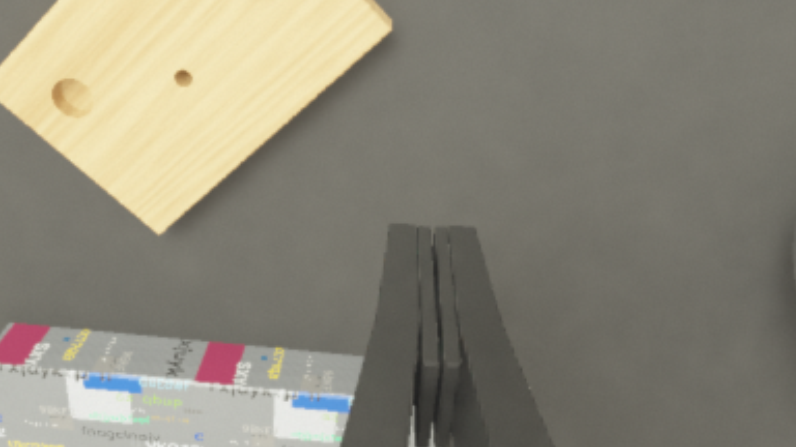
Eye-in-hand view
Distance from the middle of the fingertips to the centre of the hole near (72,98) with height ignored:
10 cm
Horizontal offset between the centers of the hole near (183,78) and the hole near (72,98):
3 cm
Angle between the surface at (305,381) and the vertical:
1 deg
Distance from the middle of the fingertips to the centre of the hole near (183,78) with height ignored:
7 cm
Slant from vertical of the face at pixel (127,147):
90 deg
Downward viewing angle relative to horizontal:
59 deg
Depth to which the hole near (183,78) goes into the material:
1 cm
